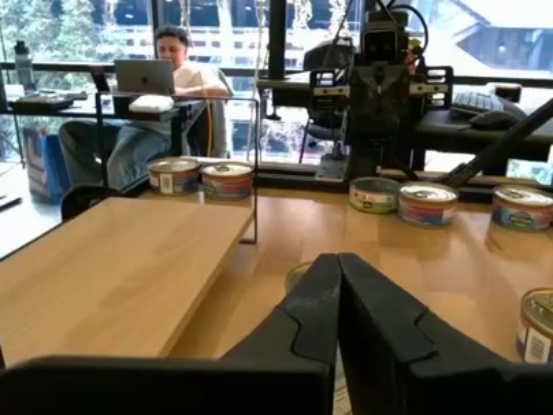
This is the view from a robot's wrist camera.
From this vantage point, how far off is point (415, 404) in inches? Digits only.

2.3

what is distance between point (348, 175) and point (108, 97)
(Unit: inches) Digits only.

64.0

I'd like the distance from the camera to point (15, 134). (Unit: inches) Digits only.

109.5

Which is nearest the camera out of point (111, 338) and point (498, 14)?

point (111, 338)

how far away is point (520, 333) from the camera in this shot
(Unit: inches) Digits only.

14.4

Nearer to camera: point (108, 97), or point (348, 175)?

point (348, 175)

Estimate how far point (415, 404) lies from point (15, 134) in the physical scene. (Unit: inches) Digits only.

126.3

